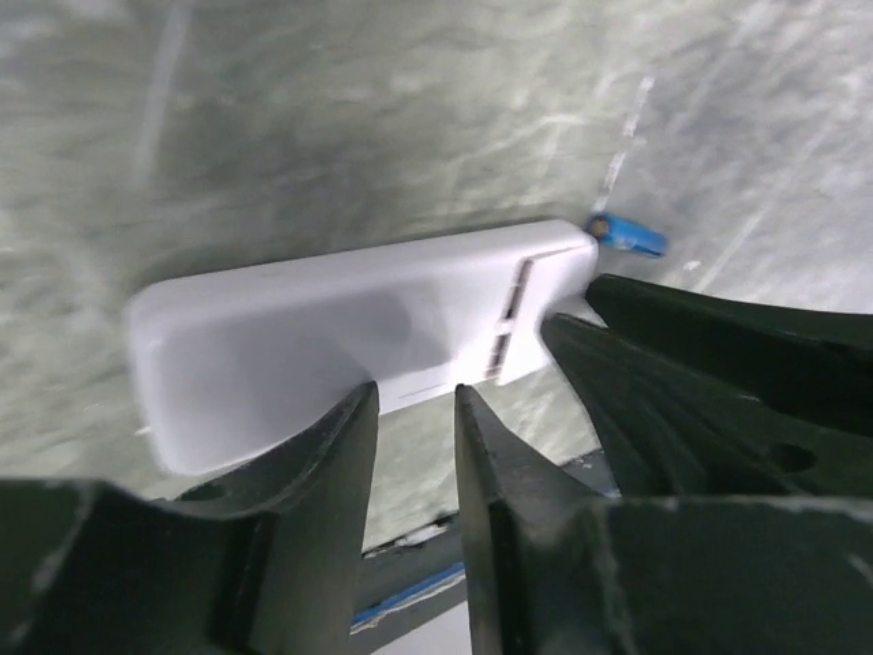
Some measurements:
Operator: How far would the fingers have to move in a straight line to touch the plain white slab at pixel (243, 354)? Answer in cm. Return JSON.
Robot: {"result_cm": 5.0}
